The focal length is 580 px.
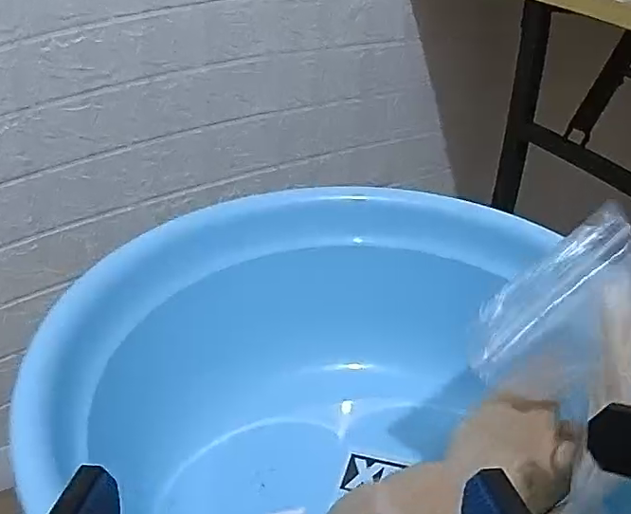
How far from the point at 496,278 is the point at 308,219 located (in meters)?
0.099

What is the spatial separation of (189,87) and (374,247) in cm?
43.2

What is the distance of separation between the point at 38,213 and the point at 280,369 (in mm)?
449

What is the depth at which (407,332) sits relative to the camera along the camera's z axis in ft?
0.989

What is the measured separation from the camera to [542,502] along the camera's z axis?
0.549ft

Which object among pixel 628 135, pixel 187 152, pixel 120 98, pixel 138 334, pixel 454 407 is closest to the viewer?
pixel 138 334

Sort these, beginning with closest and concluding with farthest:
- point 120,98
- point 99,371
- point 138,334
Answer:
point 99,371, point 138,334, point 120,98

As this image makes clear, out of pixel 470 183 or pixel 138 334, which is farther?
pixel 470 183

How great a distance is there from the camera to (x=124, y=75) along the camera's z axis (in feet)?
1.950

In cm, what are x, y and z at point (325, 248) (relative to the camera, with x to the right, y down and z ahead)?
(0.5, -0.4, 29.8)

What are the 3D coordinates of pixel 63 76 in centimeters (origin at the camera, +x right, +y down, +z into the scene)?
(-26.3, -19.7, 55.5)

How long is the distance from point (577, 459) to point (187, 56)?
58.8 cm

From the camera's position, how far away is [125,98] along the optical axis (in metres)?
0.607

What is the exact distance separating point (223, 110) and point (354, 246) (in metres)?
0.439

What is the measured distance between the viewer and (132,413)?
8.86 inches

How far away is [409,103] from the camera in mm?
836

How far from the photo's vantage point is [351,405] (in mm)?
293

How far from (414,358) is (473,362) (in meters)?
0.089

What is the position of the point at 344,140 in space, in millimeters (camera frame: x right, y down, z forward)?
(41, -163, 804)

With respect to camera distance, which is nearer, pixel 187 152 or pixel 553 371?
pixel 553 371

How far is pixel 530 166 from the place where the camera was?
108.0 cm

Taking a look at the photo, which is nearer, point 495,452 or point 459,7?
point 495,452

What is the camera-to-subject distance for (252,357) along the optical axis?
0.286 meters
